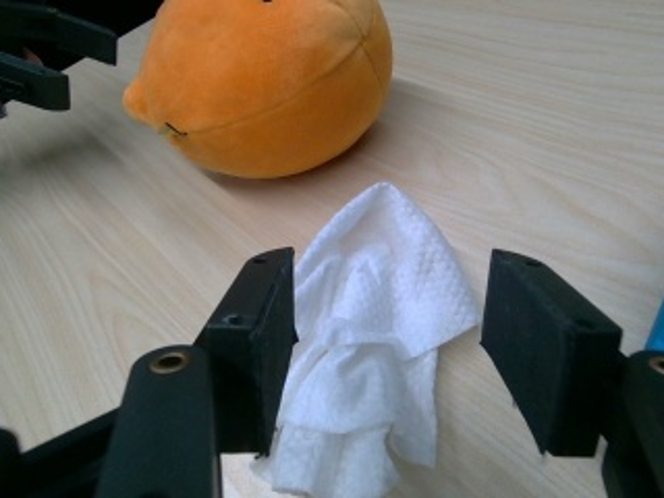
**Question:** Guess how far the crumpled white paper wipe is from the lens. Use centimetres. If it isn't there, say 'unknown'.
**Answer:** 15.5 cm

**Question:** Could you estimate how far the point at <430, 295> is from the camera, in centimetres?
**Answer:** 17.1 cm

